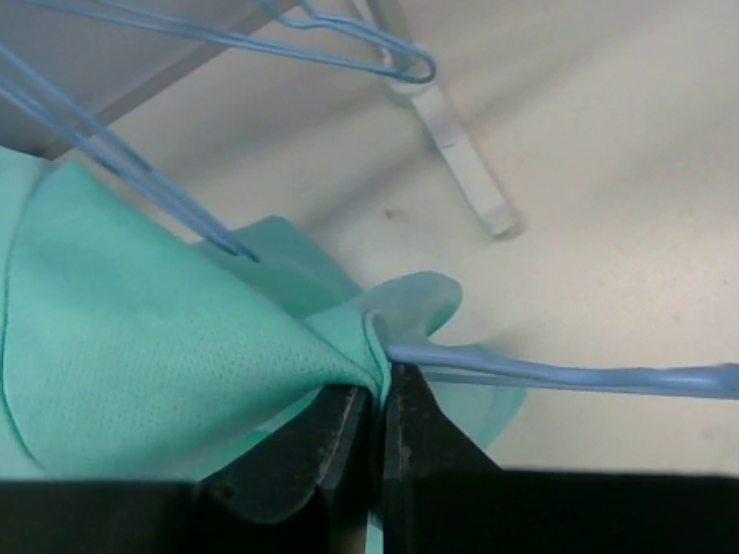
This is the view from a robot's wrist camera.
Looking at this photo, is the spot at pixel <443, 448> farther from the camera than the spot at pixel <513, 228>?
no
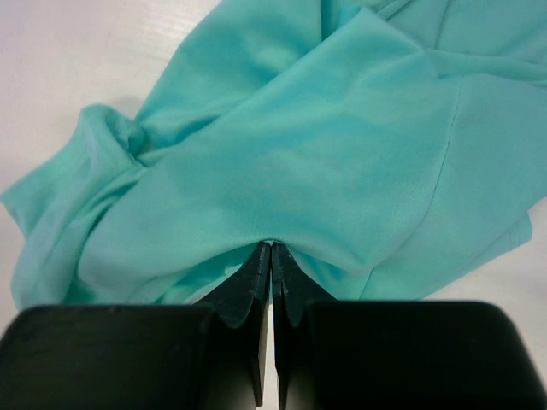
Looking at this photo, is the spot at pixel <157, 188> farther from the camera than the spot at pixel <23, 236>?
no
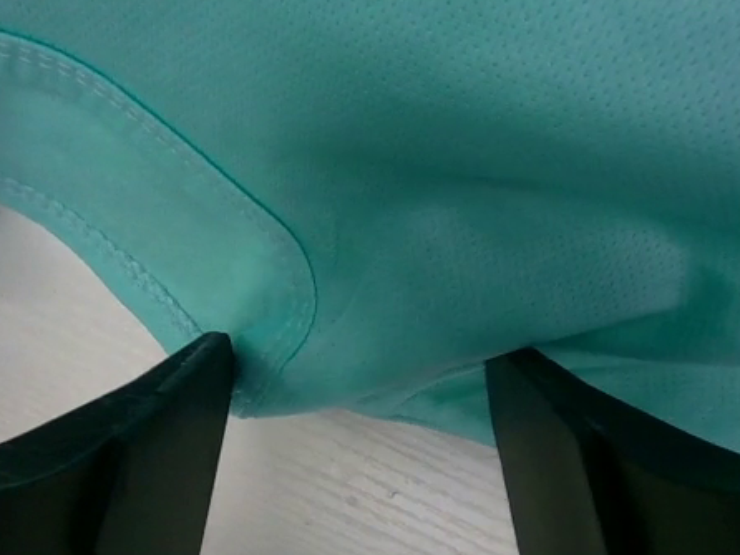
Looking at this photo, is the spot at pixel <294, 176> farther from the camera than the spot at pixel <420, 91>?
yes
